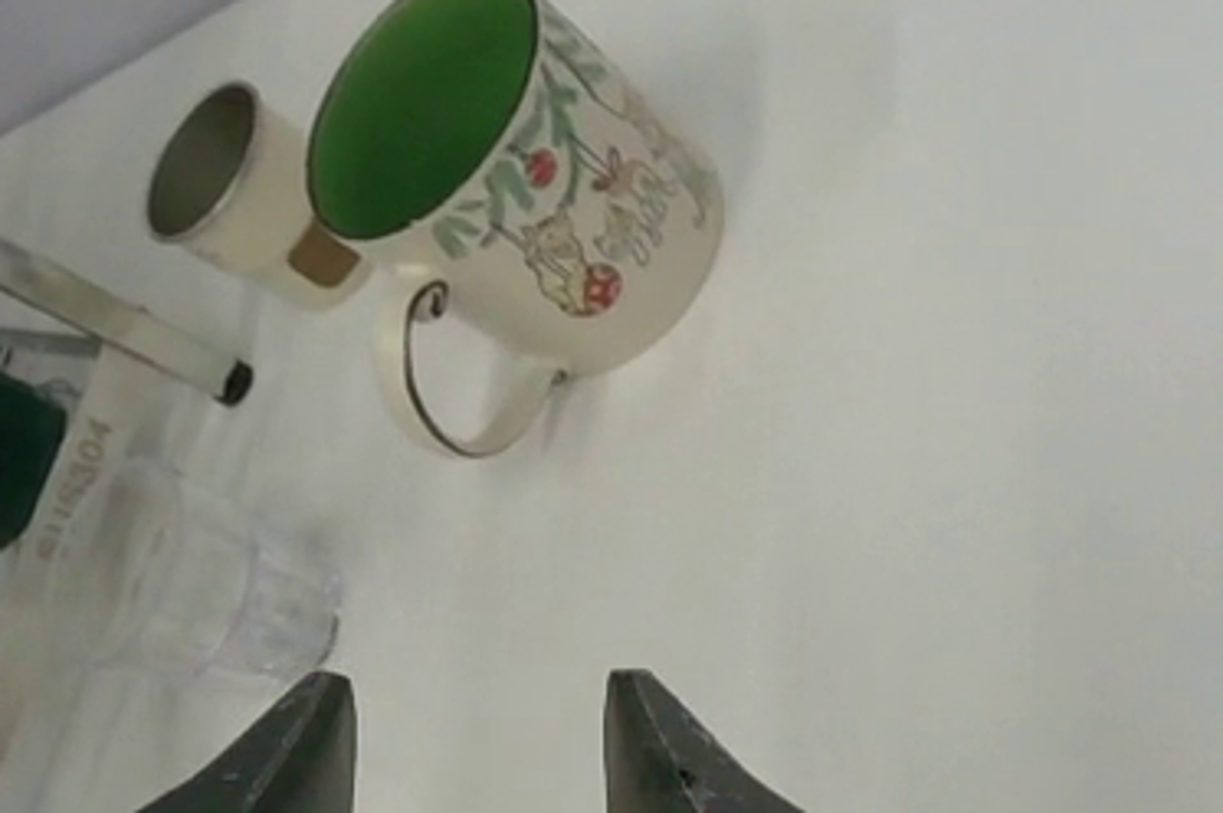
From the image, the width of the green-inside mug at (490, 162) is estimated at 5.6 inches.
